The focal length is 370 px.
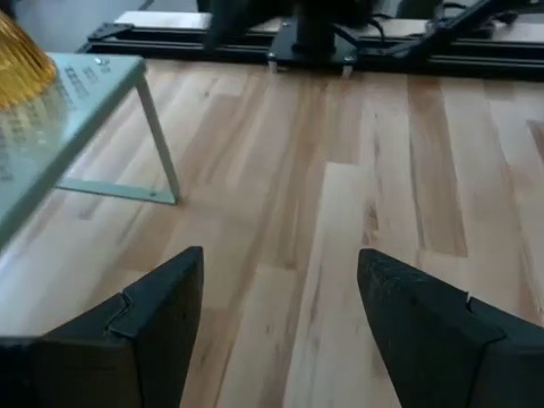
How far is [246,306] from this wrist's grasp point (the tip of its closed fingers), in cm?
20.2

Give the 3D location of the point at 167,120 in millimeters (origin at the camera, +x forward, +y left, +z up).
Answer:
(482, 140, 111)

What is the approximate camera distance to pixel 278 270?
12.72 inches

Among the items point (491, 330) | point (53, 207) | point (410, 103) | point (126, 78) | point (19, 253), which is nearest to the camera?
point (491, 330)

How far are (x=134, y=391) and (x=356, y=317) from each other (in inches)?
10.10

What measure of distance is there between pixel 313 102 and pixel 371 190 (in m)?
0.176

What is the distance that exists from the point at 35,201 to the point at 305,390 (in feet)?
0.690

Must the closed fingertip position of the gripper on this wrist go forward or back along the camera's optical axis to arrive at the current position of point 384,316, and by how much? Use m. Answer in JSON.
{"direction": "back", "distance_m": 0.019}

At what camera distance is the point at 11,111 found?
230 mm

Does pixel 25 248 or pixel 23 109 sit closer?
pixel 23 109

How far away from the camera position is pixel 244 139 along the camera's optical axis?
44.9cm

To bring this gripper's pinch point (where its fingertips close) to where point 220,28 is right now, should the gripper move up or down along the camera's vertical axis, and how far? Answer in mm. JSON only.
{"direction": "up", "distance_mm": 153}

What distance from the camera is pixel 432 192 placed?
1.257 feet

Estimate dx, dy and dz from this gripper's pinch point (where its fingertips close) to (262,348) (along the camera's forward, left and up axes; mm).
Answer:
(167, 11, -89)

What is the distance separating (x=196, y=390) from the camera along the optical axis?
256 mm

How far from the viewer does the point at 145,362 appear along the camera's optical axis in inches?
2.47

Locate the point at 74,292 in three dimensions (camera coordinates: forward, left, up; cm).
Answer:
(31.0, 17.4, -7.8)

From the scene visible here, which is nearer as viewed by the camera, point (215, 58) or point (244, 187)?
point (244, 187)

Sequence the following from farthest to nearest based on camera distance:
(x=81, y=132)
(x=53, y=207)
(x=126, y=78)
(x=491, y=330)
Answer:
(x=53, y=207) → (x=126, y=78) → (x=81, y=132) → (x=491, y=330)

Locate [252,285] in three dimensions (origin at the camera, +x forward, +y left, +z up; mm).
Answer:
(314, 17, -69)

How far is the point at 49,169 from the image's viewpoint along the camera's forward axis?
19.3 centimetres

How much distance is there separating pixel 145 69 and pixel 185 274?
240 mm

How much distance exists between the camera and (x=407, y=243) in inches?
13.39

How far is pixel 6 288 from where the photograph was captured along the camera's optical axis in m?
0.313

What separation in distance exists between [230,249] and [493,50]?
51.1cm

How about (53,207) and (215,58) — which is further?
(215,58)

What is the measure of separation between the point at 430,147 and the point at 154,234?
0.319 metres
